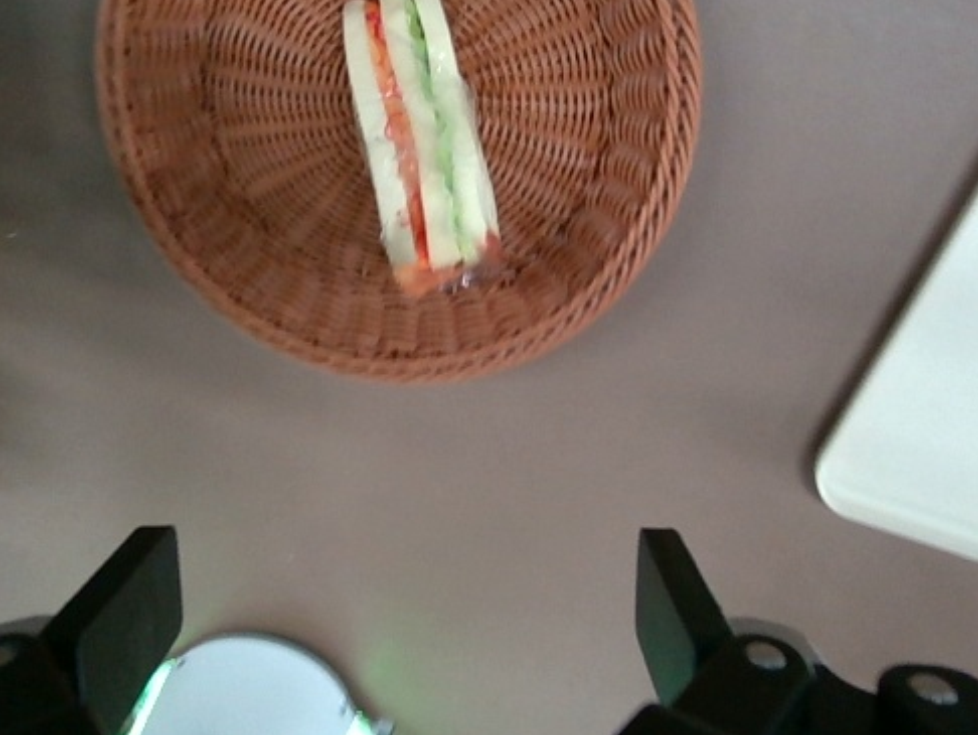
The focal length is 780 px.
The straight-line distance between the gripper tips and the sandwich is 22.4 centimetres.
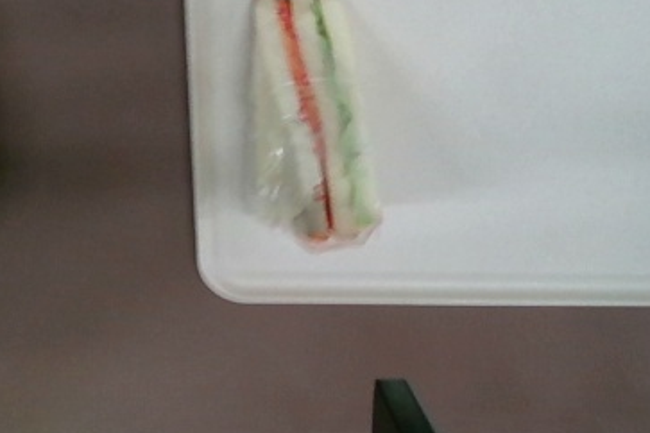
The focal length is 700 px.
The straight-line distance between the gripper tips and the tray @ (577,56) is 35.0 centimetres.
